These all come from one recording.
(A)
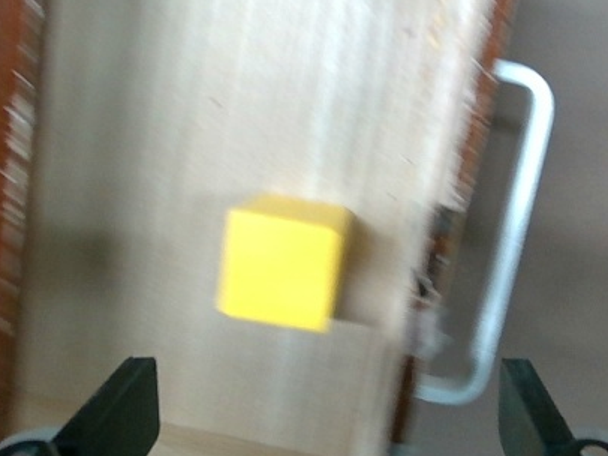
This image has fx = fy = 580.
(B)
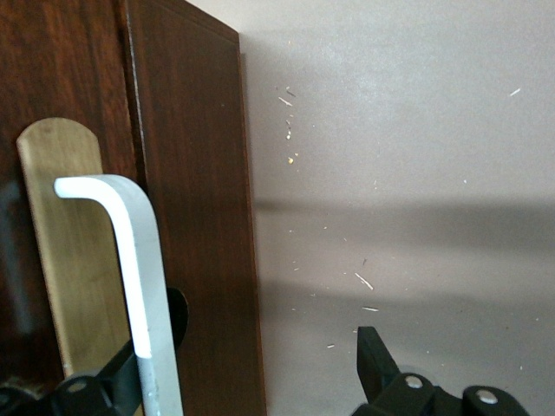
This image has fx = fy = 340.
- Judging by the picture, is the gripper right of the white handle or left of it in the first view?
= left
